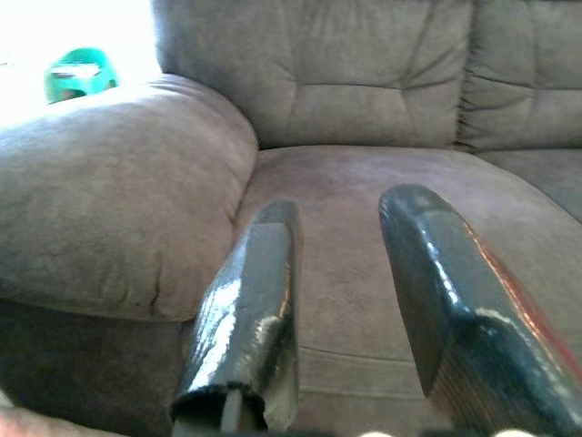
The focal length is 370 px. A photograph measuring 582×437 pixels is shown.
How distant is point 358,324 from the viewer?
36.8cm

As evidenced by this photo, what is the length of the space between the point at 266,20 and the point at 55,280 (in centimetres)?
64.0

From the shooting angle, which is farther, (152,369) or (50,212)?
(152,369)

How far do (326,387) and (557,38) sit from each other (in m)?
0.889

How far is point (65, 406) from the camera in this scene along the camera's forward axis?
0.408 metres

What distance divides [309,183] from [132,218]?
1.028 ft

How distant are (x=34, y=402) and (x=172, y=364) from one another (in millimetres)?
190

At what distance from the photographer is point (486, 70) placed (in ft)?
2.657

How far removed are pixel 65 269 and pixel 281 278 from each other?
0.272m

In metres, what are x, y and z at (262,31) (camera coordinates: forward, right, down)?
(0.727, -0.057, -0.354)

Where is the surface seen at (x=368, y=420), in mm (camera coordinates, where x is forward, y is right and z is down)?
(380, 82, 223)

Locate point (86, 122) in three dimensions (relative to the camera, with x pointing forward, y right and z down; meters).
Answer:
(0.374, -0.211, -0.089)

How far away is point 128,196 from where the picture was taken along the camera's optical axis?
0.305 metres

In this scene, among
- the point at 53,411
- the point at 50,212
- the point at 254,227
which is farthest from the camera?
the point at 53,411

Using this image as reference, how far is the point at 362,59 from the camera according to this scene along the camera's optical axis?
75.6cm

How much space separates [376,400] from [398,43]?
688 millimetres

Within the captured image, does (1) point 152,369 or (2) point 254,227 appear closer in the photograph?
(2) point 254,227

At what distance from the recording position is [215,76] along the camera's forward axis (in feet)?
2.404

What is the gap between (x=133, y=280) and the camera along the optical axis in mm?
286

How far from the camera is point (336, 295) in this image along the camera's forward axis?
38.1 centimetres

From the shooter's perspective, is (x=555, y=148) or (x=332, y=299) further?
(x=555, y=148)

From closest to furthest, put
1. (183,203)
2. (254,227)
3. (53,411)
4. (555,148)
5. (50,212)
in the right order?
1. (254,227)
2. (50,212)
3. (183,203)
4. (53,411)
5. (555,148)

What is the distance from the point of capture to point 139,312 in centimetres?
29.9
